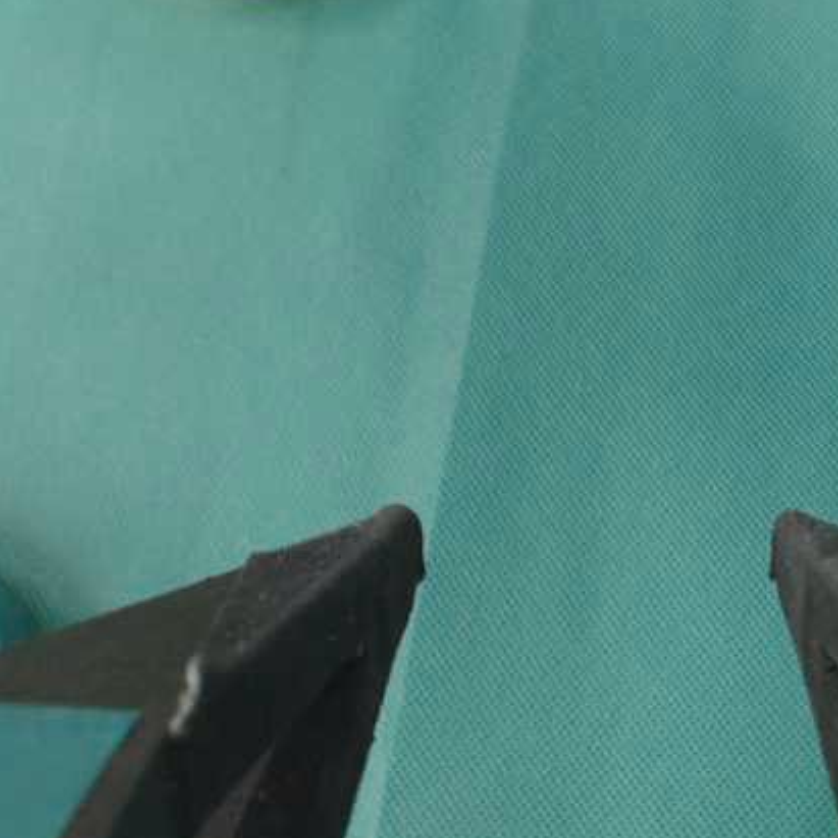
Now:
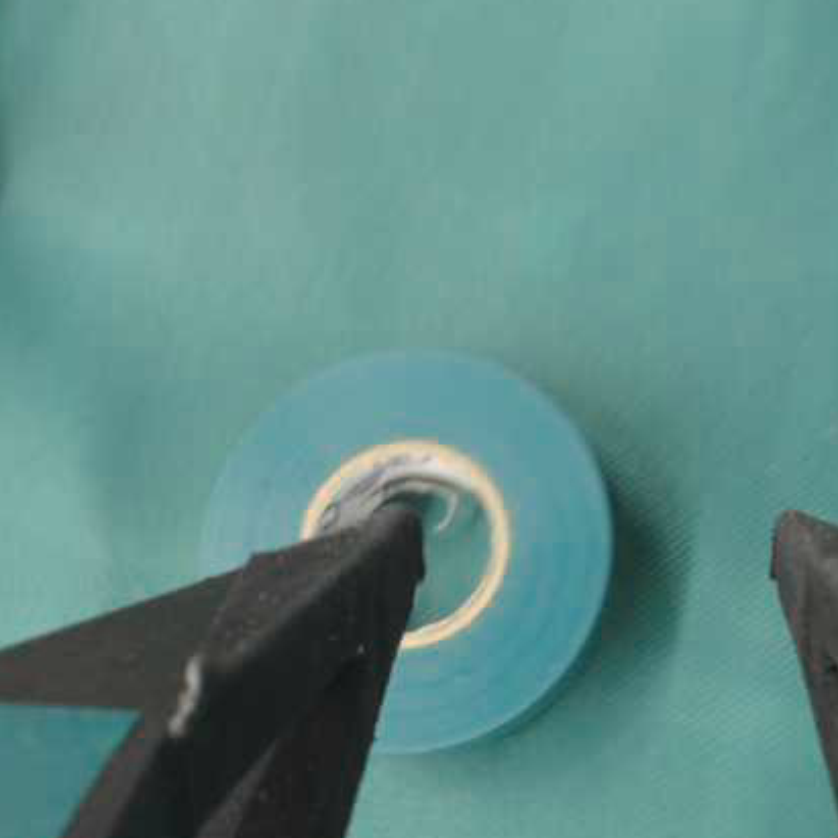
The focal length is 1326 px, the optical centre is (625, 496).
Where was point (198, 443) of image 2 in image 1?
out of view
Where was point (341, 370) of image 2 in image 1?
out of view
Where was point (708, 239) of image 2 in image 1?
[131, 373]
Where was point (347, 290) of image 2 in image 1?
out of view
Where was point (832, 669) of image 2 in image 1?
on the gripper
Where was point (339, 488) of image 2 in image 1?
out of view
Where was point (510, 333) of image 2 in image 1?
out of view
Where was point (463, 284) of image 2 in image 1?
out of view
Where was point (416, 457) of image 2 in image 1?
out of view
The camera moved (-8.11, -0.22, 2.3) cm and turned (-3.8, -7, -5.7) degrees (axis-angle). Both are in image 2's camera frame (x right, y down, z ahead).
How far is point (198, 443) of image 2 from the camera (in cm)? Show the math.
Same point in image 1: out of view, so can't triangulate
Depth by eye ≈ 25.8 cm
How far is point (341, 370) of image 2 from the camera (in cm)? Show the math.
Same point in image 1: out of view, so can't triangulate
Depth by eye ≈ 24.2 cm
